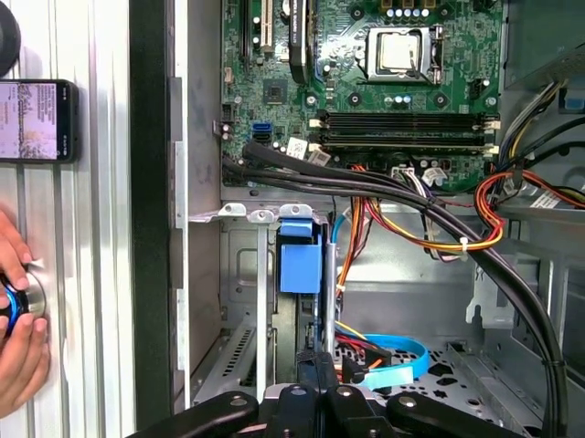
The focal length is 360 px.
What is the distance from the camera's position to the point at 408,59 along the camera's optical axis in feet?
1.018

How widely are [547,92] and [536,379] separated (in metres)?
0.228

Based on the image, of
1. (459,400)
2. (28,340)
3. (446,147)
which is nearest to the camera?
(459,400)

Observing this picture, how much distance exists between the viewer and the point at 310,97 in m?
0.321

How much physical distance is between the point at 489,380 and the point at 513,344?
0.035 meters

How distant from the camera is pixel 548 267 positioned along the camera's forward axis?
24.1 cm

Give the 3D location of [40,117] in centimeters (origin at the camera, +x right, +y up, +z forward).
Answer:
(-24.2, 10.2, 34.4)

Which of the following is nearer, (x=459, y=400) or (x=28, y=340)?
(x=459, y=400)

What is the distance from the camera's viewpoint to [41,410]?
38.2cm

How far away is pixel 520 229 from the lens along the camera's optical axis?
0.278 meters

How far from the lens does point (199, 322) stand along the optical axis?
10.94 inches

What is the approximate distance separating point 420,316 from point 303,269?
0.206m

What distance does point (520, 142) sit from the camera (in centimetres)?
31.6

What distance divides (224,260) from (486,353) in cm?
26.0

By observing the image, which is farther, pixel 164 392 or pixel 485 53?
pixel 485 53

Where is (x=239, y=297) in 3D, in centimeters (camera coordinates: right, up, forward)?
(-5.3, -7.2, 35.5)

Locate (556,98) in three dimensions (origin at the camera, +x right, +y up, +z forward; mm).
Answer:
(234, 112, 317)

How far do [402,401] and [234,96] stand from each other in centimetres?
29.3

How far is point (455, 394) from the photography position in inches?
10.45

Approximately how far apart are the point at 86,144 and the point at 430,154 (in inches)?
12.91

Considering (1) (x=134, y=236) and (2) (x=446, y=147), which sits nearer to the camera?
(1) (x=134, y=236)

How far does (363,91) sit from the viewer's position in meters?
0.320

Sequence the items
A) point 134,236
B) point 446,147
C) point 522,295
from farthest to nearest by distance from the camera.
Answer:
point 446,147 > point 522,295 > point 134,236
